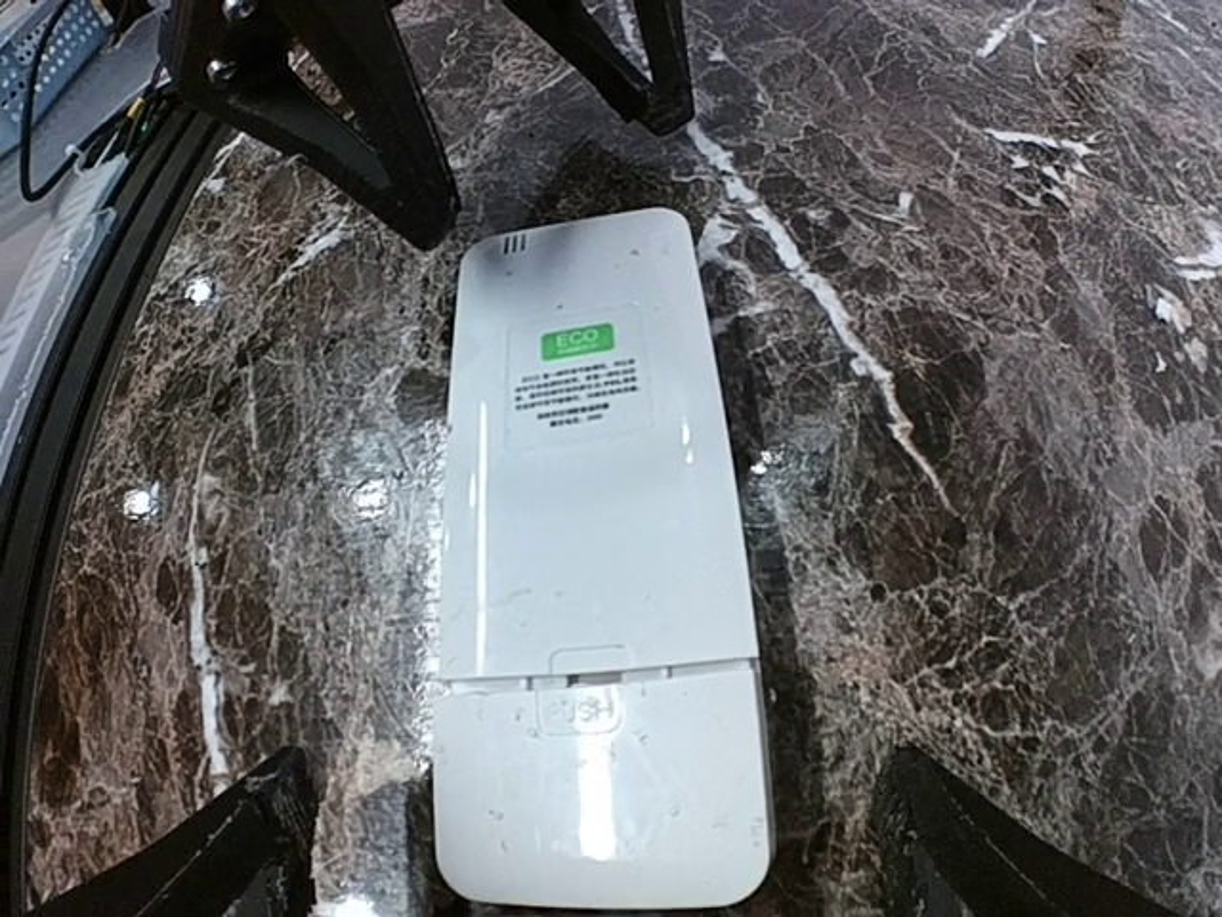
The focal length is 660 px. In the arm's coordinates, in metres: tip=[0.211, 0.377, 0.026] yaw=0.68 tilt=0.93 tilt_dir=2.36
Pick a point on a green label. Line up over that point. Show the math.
Green label: at (596, 339)
Going straight down, the gripper lands at: (595, 792)
Offset right in the image ≈ 0.001 m
Offset up in the image ≈ 0.084 m
Image right, in the arm's axes = (cos(yaw), sin(yaw)) = (cos(0.68), sin(0.68)) = (0.778, 0.629)
Image up, in the arm's axes = (-sin(yaw), cos(yaw)) = (-0.629, 0.778)
Move = offset right · image right + offset up · image up = 0.001 · (0.778, 0.629) + 0.084 · (-0.629, 0.778) = (-0.052, 0.066) m
New position = tip + move = (0.211, 0.377) + (-0.052, 0.066) = (0.159, 0.443) m
Distance to move = √((-0.052)² + 0.066²) = 0.084 m
Lined up before moving (within 0.02 m)? 0.084 ≥ 0.02, so no
